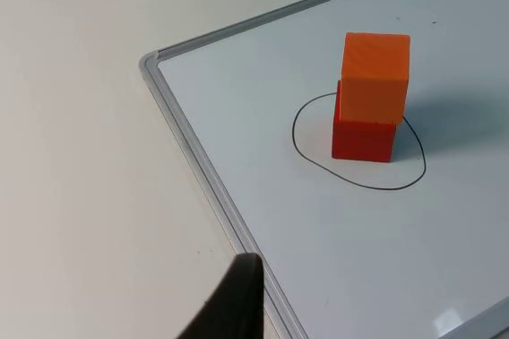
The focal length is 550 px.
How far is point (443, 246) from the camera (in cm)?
42.1
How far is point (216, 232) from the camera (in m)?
0.440
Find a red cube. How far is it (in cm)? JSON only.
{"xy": [357, 141], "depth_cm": 45.6}
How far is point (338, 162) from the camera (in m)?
0.476
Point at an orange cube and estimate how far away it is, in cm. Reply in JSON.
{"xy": [377, 58], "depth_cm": 41.2}
